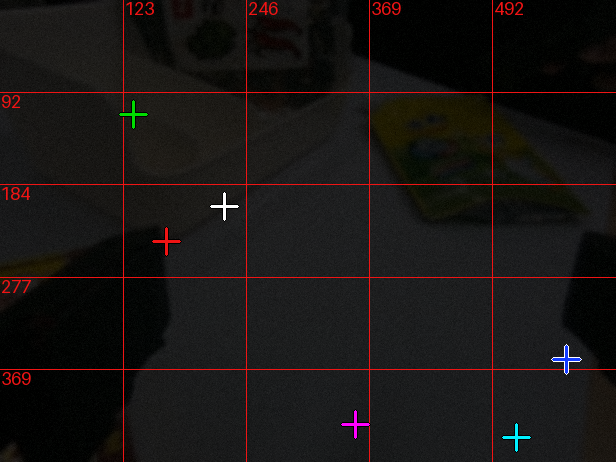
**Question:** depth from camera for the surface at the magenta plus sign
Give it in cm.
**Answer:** Roughly 17.9cm from the viewpoint.

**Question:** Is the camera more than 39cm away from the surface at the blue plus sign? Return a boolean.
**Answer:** False

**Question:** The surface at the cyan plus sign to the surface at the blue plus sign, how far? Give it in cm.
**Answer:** 6.5cm

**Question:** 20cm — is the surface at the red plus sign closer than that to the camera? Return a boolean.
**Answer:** False

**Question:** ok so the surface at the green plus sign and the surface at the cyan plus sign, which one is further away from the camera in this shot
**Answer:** It's the surface at the green plus sign.

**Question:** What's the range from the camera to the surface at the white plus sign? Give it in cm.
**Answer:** The depth is 28.3cm.

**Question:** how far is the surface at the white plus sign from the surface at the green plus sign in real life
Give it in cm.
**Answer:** They're about 7.9cm apart.

